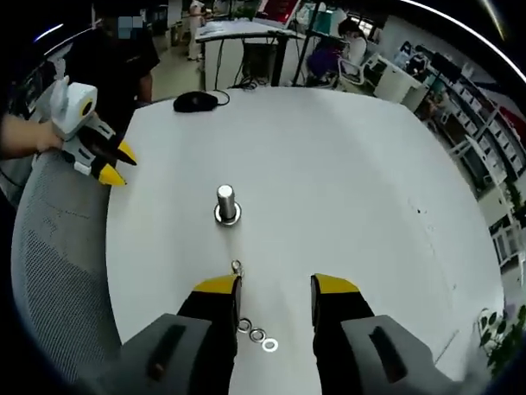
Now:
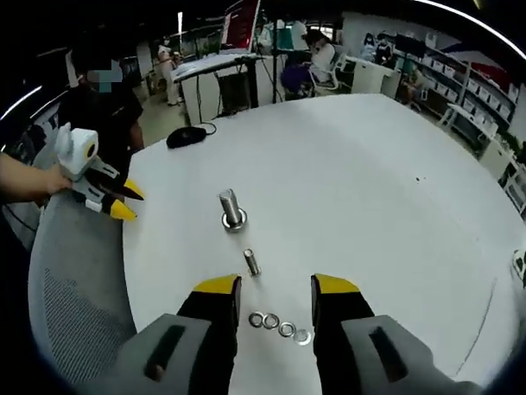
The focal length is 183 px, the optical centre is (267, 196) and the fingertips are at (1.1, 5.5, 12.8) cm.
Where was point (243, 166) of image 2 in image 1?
[249, 151]
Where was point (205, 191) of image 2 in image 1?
[204, 169]
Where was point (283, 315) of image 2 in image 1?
[257, 321]
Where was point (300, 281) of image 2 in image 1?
[282, 286]
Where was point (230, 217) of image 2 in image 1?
[223, 211]
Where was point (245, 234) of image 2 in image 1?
[237, 231]
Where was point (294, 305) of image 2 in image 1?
[269, 311]
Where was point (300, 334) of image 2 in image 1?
[268, 341]
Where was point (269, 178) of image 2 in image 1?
[272, 172]
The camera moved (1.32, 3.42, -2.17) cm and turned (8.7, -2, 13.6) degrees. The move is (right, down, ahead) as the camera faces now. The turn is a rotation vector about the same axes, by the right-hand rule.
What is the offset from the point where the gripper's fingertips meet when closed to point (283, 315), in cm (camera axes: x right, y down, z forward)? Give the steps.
In image 1: (257, 321)
Lens distortion: too large to triangulate
Estimated depth ≈ 17.6 cm
Right of the camera ≈ 1.8 cm
Down from the camera ≈ 13.7 cm
From the fingertips = (right, down, depth) - fingertips = (1.8, 13.7, 17.6) - (1.1, 5.5, 12.8) = (0.7, 8.2, 4.8) cm
Is that point where the fingertips would close? no
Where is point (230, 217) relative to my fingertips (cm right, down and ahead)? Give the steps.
In image 1: (223, 211)
Lens distortion: small
Corrected for the turn = (223, 211) rotated by (-8.7, 2, -13.6) degrees = (237, 249)
Disparity in y = 249 - 217 = 32 px
Pixels from centre = 249 - 196 = 53 px
Depth = (focal length * move down - pixels from centre * move ahead) / disparity = (183 * 3.42 - 53 * (-2.17)) / 32 = (625.86 - (-115.01)) / 32 = 740.87 / 32 = 23.2 cm
Right of the camera ≈ -4.9 cm
Down from the camera ≈ 2.7 cm
From the fingertips = (right, down, depth) - fingertips = (-4.9, 2.7, 23.2) - (1.1, 5.5, 12.8) = (-6.0, -2.8, 10.4) cm
Is that point where the fingertips would close? no
